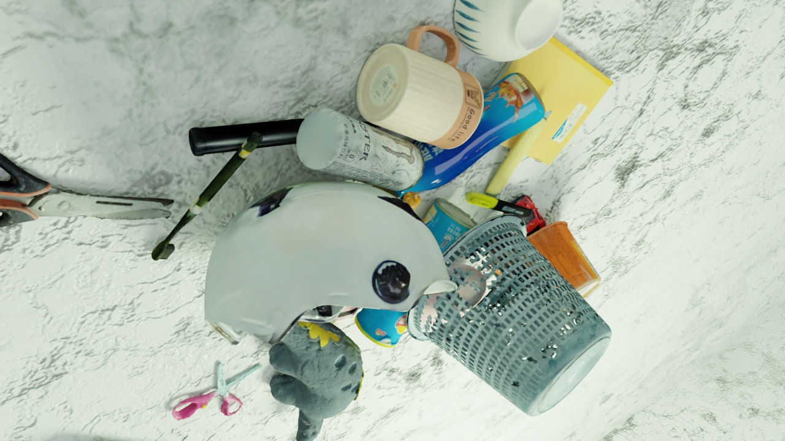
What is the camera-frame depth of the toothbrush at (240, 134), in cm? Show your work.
Edge pixels: (189, 142), (297, 132)
Physical size across the line of sight ≈ 10.8 cm
Size in the image = sqrt((297 - 189)^2 + (142 - 132)^2) = 108 px
Focal length ≈ 560 px
Depth = focal length * physical size / size in the image = 560 * 10.8 / 108 = 56.0 cm
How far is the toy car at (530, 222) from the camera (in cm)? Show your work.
Edge pixels: (520, 196), (538, 230)
Physical size across the line of sight ≈ 6.1 cm
Size in the image = sqrt((538 - 520)^2 + (230 - 196)^2) = 38 px
Depth = focal length * physical size / size in the image = 560 * 6.1 / 38 = 89.9 cm
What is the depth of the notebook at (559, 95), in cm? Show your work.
Edge pixels: (595, 67), (527, 156)
Physical size across the line of sight ≈ 14.5 cm
Size in the image = sqrt((595 - 527)^2 + (156 - 67)^2) = 112 px
Depth = focal length * physical size / size in the image = 560 * 14.5 / 112 = 72.5 cm
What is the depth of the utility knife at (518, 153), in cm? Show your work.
Edge pixels: (546, 111), (488, 194)
Physical size across the line of sight ≈ 13.7 cm
Size in the image = sqrt((546 - 488)^2 + (194 - 111)^2) = 101 px
Depth = focal length * physical size / size in the image = 560 * 13.7 / 101 = 76.0 cm
